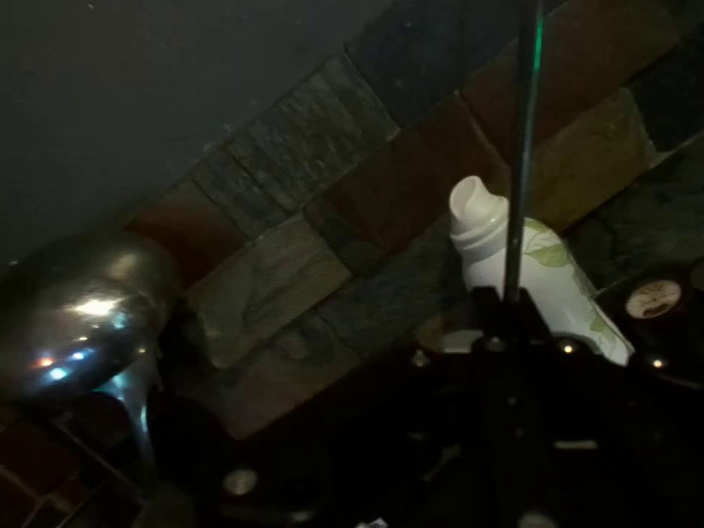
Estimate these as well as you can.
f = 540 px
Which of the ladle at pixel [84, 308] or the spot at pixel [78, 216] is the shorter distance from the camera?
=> the ladle at pixel [84, 308]
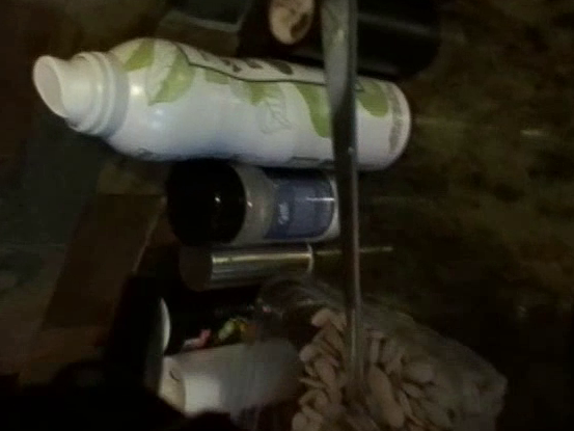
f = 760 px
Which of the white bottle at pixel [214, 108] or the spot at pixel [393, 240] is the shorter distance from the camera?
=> the white bottle at pixel [214, 108]
